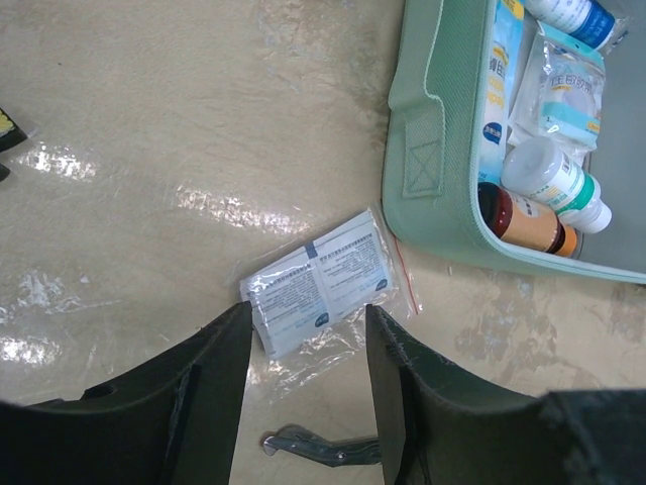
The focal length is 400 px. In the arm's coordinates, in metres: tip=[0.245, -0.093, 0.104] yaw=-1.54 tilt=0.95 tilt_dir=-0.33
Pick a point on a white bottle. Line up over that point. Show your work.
White bottle: pixel (539, 172)
Where the gripper would land: (249, 292)
Gap right in the image ~ 0.205 m
Gap up in the image ~ 0.082 m
Image right, in the arm's axes = (cos(yaw), sin(yaw)) = (cos(-1.54), sin(-1.54)) = (0.031, -1.000)
Image up, in the arm's axes = (-sin(yaw), cos(yaw)) = (1.000, 0.031)
Move = gap right * image right + gap up * image up = 0.205 * (0.031, -1.000) + 0.082 * (1.000, 0.031) = (0.088, -0.202) m
Target = tip + move = (0.245, -0.093) + (0.088, -0.202) = (0.333, -0.295) m
Distance to move = sqrt(0.088**2 + (-0.202)**2) = 0.220 m
Lined up already (within 0.02 m)? 0.220 >= 0.02, so no
